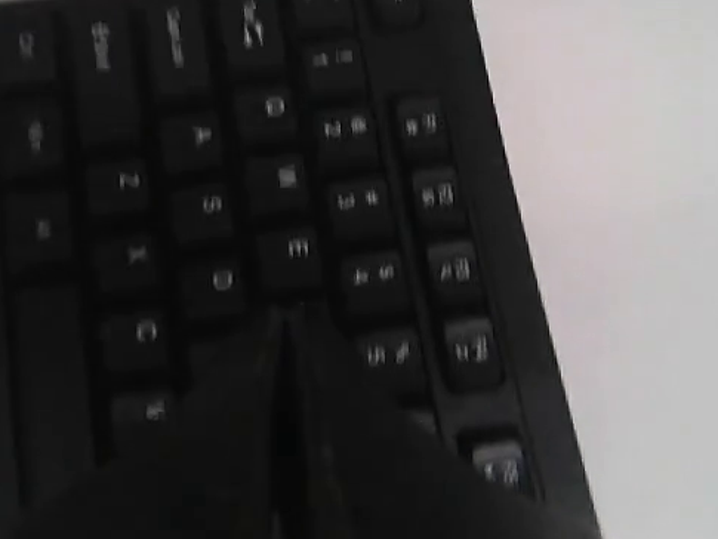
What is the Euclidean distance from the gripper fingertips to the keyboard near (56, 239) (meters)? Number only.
0.078
